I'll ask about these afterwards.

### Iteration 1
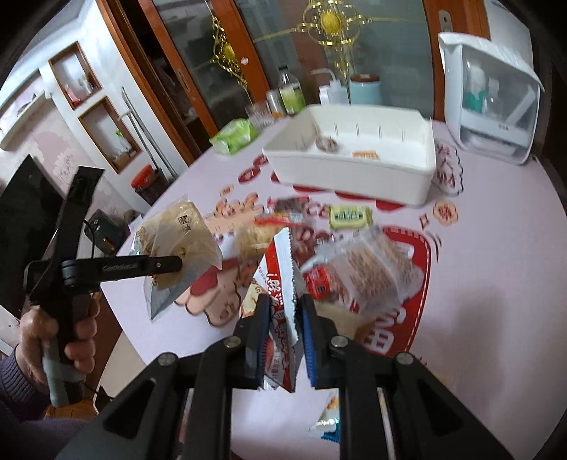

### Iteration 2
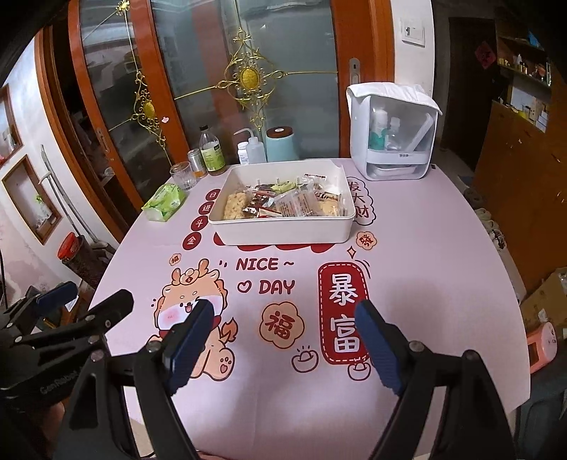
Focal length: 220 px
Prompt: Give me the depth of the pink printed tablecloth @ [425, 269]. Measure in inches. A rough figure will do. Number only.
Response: 16

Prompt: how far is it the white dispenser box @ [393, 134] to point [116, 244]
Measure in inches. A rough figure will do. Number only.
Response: 69

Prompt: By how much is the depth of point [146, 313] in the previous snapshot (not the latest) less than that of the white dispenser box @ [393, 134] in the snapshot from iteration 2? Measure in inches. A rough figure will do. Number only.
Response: 6

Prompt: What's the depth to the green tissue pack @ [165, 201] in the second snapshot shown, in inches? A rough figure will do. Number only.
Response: 25

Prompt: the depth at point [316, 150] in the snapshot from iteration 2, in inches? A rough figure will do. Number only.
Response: 31

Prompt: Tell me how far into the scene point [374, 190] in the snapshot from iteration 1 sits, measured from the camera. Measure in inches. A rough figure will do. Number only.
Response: 13

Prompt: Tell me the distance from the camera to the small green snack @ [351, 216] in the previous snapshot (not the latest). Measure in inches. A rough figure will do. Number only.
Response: 13

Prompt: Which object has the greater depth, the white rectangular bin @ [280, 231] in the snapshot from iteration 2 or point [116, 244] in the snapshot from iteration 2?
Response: point [116, 244] in the snapshot from iteration 2

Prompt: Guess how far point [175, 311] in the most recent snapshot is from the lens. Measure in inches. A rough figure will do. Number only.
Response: 16

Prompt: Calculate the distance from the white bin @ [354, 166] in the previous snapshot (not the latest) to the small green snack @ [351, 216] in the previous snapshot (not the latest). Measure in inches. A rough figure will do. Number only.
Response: 3

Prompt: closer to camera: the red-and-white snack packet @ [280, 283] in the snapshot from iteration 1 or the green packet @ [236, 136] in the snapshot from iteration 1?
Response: red-and-white snack packet

